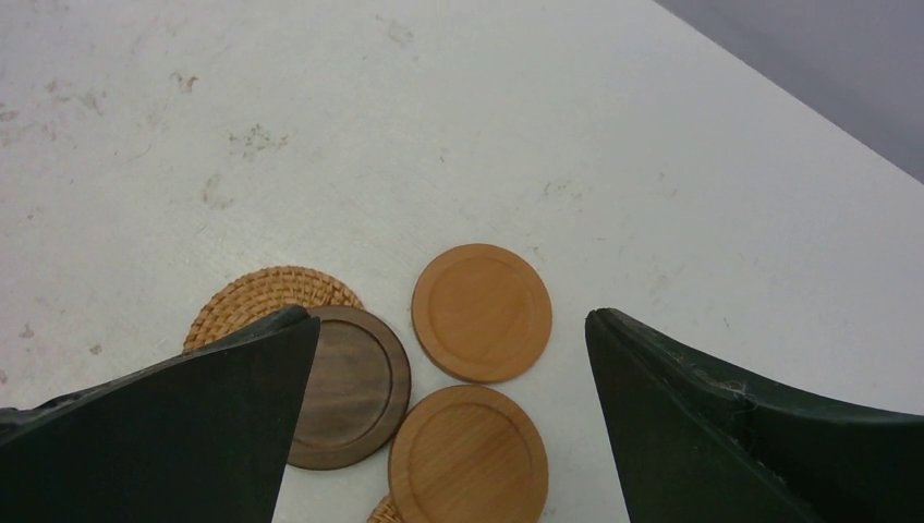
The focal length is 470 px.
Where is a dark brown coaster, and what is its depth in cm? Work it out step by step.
Pixel: (357, 392)
Edge pixels: (343, 467), (365, 312)
Size in pixels = √((365 - 343)² + (467 - 312)²) = 157 px
Real size ≈ 8.5 cm
Distance from the camera = focal length × real size / size in pixels = 470 × 8.5 / 157 = 25.4 cm
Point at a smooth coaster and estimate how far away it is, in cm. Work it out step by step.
Pixel: (479, 302)
Edge pixels: (412, 313), (551, 313)
Size in pixels = 551 - 412 = 139 px
Real size ≈ 9.0 cm
Distance from the camera = focal length × real size / size in pixels = 470 × 9.0 / 139 = 30.4 cm
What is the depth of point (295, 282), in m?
0.29
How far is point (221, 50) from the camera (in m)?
0.34
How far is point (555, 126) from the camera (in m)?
0.37
